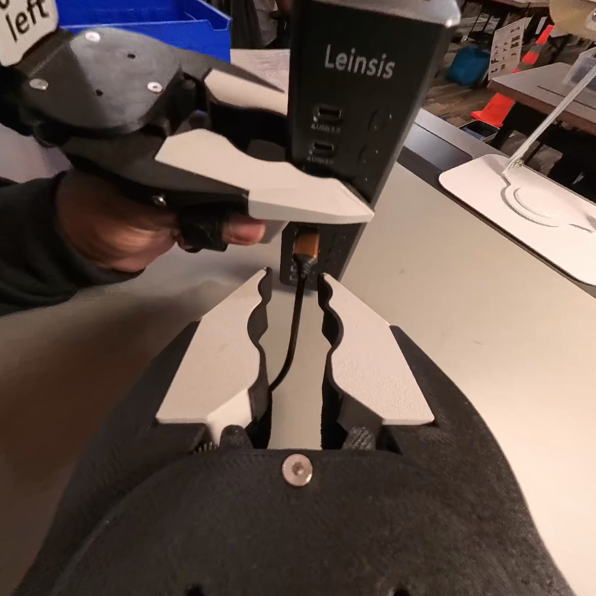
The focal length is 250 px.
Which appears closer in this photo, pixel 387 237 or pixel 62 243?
pixel 62 243

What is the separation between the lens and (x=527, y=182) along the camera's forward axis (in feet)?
1.178

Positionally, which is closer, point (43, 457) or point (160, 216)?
point (160, 216)

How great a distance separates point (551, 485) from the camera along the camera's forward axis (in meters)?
0.168

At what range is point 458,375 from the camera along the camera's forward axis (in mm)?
205

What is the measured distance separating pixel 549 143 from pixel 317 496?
6.036 ft

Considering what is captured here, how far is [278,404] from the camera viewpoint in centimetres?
18.1

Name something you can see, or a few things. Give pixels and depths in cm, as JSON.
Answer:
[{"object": "orange plug", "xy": [307, 248], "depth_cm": 14.7}, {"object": "hub", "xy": [364, 97], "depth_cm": 9.1}]

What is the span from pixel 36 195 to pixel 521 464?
14.25 inches

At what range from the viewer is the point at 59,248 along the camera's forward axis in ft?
0.535

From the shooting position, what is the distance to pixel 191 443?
58 mm

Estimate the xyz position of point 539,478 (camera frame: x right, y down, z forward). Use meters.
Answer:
(0.164, 0.123, 0.170)

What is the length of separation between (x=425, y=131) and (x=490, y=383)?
0.435m

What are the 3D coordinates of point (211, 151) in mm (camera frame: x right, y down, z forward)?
(-38, -64, 110)

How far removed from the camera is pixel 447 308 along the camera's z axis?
24.0 centimetres

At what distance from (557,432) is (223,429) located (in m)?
0.254

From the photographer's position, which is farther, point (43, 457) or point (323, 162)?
point (43, 457)

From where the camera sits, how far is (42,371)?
0.179m
